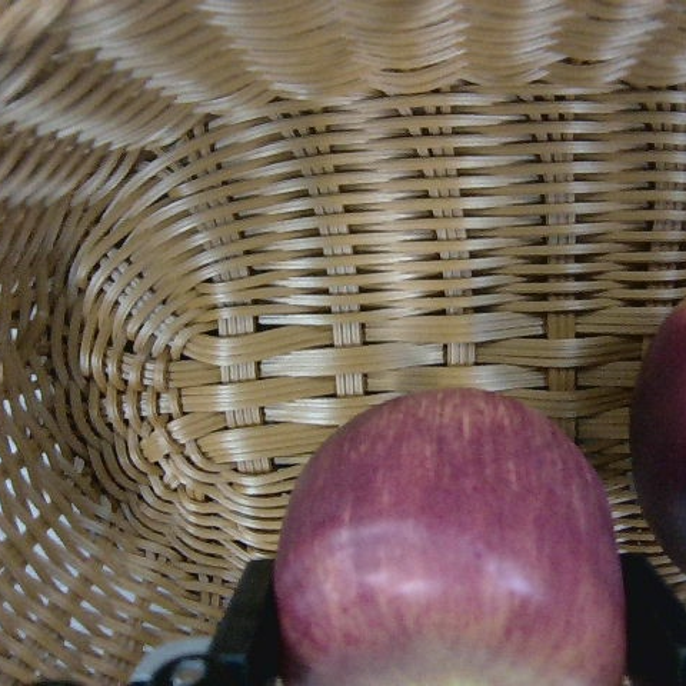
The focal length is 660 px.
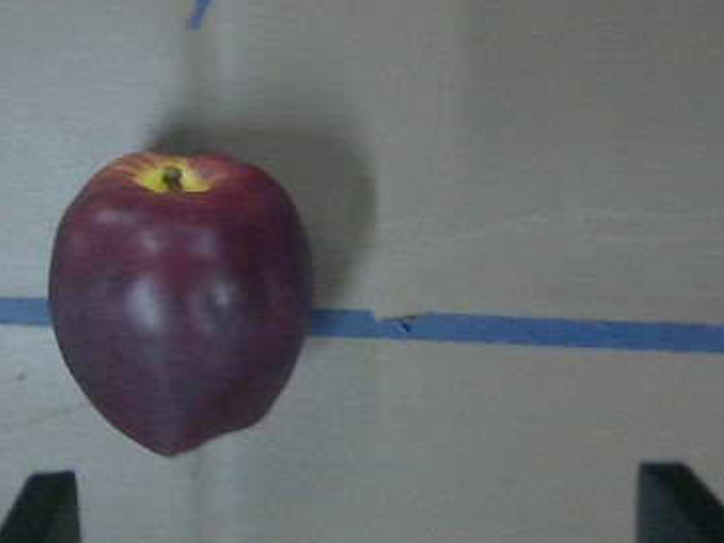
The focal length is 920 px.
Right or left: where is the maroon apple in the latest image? left
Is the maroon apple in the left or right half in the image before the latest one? right
